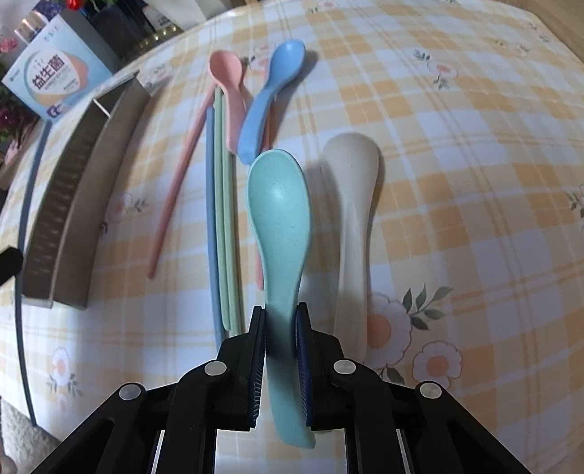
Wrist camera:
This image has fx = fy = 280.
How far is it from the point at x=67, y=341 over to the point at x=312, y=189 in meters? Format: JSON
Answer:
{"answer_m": 0.249}
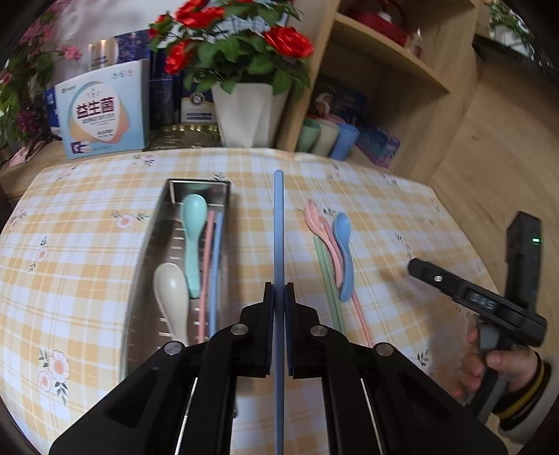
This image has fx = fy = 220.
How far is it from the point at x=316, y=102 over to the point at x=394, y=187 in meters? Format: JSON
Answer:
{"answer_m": 0.345}
